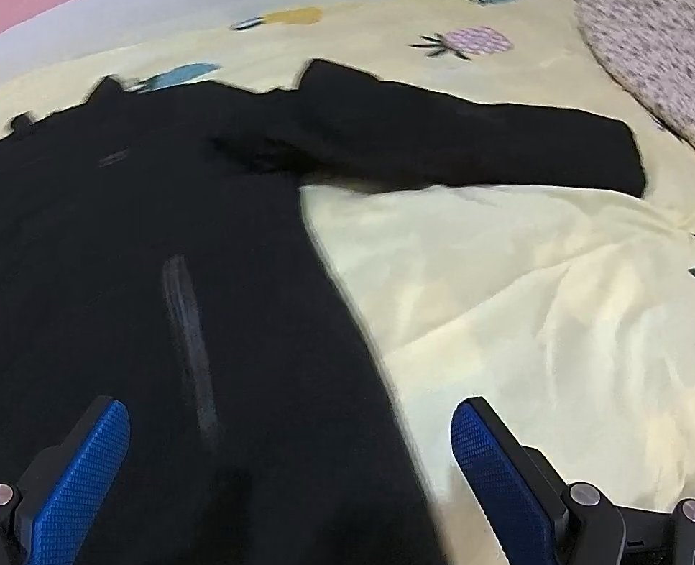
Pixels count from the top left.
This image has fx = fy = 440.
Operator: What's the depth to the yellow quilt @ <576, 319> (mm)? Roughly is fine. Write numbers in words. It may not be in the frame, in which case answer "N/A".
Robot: Two hundred sixty millimetres.
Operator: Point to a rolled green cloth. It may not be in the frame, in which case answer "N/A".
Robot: N/A
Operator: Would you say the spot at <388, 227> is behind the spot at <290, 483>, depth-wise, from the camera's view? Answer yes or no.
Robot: Yes.
